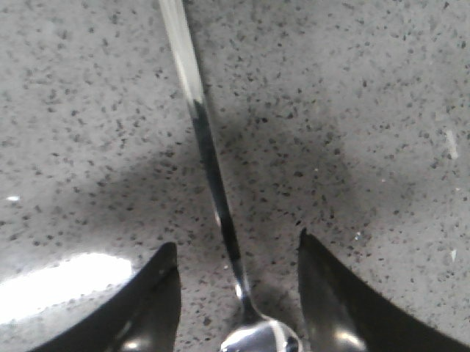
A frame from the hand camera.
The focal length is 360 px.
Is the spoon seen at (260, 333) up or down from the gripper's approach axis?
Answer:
down
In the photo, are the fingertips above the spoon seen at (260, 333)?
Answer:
yes
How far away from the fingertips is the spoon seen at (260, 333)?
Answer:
approximately 2.2in
